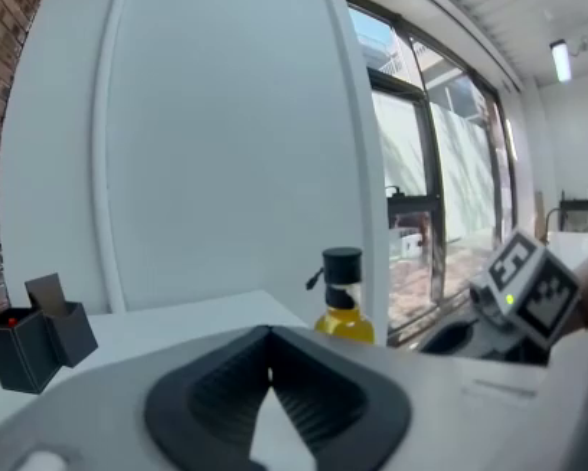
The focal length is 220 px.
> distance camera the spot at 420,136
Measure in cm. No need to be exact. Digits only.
140
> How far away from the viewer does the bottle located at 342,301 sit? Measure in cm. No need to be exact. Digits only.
17
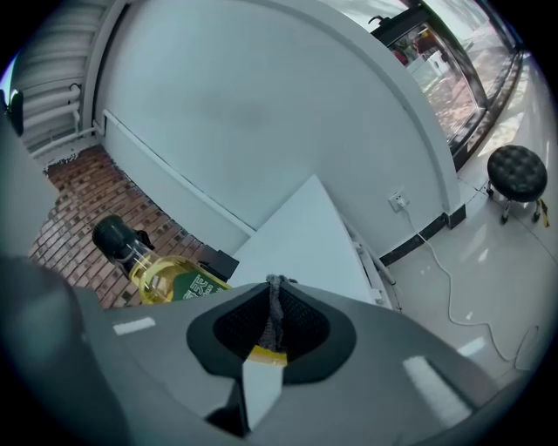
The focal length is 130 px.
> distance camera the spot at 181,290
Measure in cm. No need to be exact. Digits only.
8
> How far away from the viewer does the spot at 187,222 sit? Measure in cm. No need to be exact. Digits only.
76
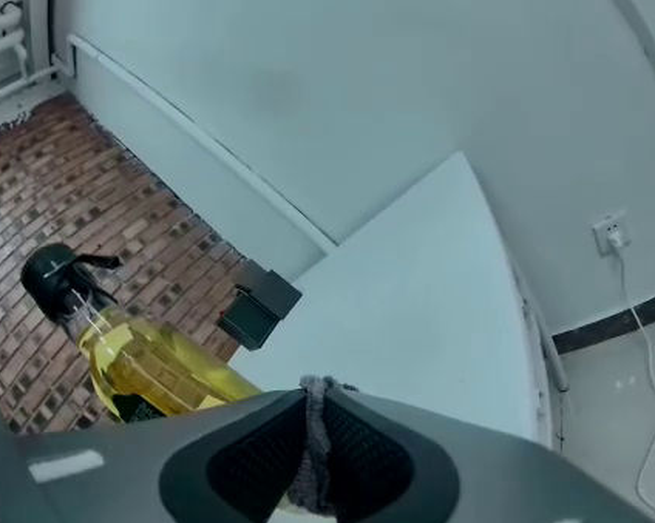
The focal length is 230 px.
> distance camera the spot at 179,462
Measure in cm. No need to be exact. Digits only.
4
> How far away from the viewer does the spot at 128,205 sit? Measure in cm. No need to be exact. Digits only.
74
